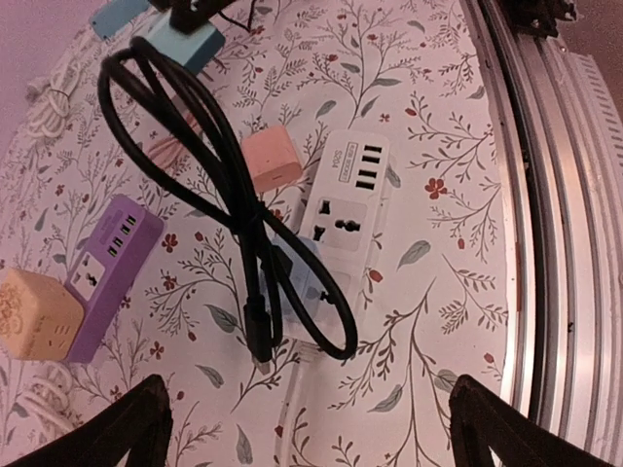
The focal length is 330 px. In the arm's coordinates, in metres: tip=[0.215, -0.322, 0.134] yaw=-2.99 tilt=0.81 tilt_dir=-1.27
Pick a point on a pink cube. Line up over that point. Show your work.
Pink cube: at (273, 161)
Where the gripper would land: (338, 373)
Error right in the picture ≈ -0.045 m
Error up in the picture ≈ 0.156 m
Picture right, in the arm's axes = (cos(yaw), sin(yaw)) = (cos(-2.99), sin(-2.99)) = (-0.989, -0.151)
Picture up, in the arm's axes = (-sin(yaw), cos(yaw)) = (0.151, -0.989)
Move = error right * picture right + error up * picture up = -0.045 * (-0.989, -0.151) + 0.156 * (0.151, -0.989) = (0.068, -0.147) m
New position = tip + move = (0.215, -0.322) + (0.068, -0.147) = (0.283, -0.469) m
Length of the move = sqrt(0.068^2 + (-0.147)^2) = 0.162 m
Lined up to begin with (within 0.02 m)? 0.162 >= 0.02, so no
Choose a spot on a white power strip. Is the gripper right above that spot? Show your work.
White power strip: at (343, 199)
Where the gripper would land: (338, 373)
Error right in the picture ≈ 0.008 m
Error up in the picture ≈ 0.117 m
Picture right, in the arm's axes = (cos(yaw), sin(yaw)) = (cos(-2.99), sin(-2.99)) = (-0.989, -0.151)
Picture up, in the arm's axes = (-sin(yaw), cos(yaw)) = (0.151, -0.989)
Move = error right * picture right + error up * picture up = 0.008 * (-0.989, -0.151) + 0.117 * (0.151, -0.989) = (0.010, -0.117) m
New position = tip + move = (0.215, -0.322) + (0.010, -0.117) = (0.225, -0.439) m
Length of the move = sqrt(0.010^2 + (-0.117)^2) = 0.117 m
Lined up (within 0.02 m)? 0.117 >= 0.02, so no
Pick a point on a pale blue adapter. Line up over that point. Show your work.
Pale blue adapter: at (303, 279)
Where the gripper would land: (338, 373)
Error right in the picture ≈ -0.019 m
Error up in the picture ≈ 0.062 m
Picture right, in the arm's axes = (cos(yaw), sin(yaw)) = (cos(-2.99), sin(-2.99)) = (-0.989, -0.151)
Picture up, in the arm's axes = (-sin(yaw), cos(yaw)) = (0.151, -0.989)
Move = error right * picture right + error up * picture up = -0.019 * (-0.989, -0.151) + 0.062 * (0.151, -0.989) = (0.028, -0.058) m
New position = tip + move = (0.215, -0.322) + (0.028, -0.058) = (0.243, -0.380) m
Length of the move = sqrt(0.028^2 + (-0.058)^2) = 0.064 m
Lined up to begin with (within 0.02 m)? 0.064 >= 0.02, so no
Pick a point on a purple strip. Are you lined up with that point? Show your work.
Purple strip: at (109, 273)
Where the gripper would land: (338, 373)
Error right in the picture ≈ -0.182 m
Error up in the picture ≈ 0.067 m
Picture right, in the arm's axes = (cos(yaw), sin(yaw)) = (cos(-2.99), sin(-2.99)) = (-0.989, -0.151)
Picture up, in the arm's axes = (-sin(yaw), cos(yaw)) = (0.151, -0.989)
Move = error right * picture right + error up * picture up = -0.182 * (-0.989, -0.151) + 0.067 * (0.151, -0.989) = (0.190, -0.039) m
New position = tip + move = (0.215, -0.322) + (0.190, -0.039) = (0.405, -0.361) m
Length of the move = sqrt(0.190^2 + (-0.039)^2) = 0.194 m
Lined up (within 0.02 m)? 0.194 >= 0.02, so no
